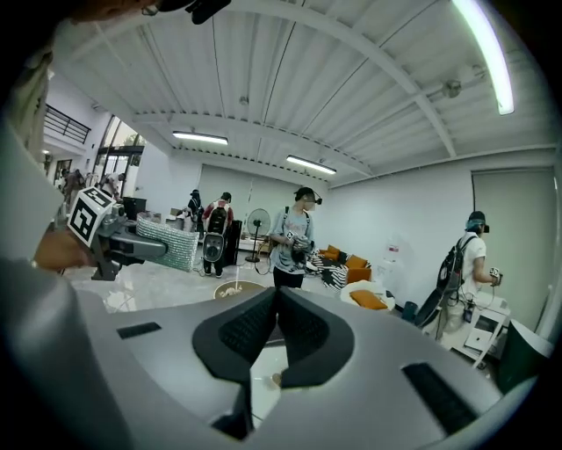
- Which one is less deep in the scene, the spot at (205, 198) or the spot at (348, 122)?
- the spot at (348, 122)
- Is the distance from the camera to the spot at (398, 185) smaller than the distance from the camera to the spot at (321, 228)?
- yes
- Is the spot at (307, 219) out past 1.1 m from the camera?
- yes
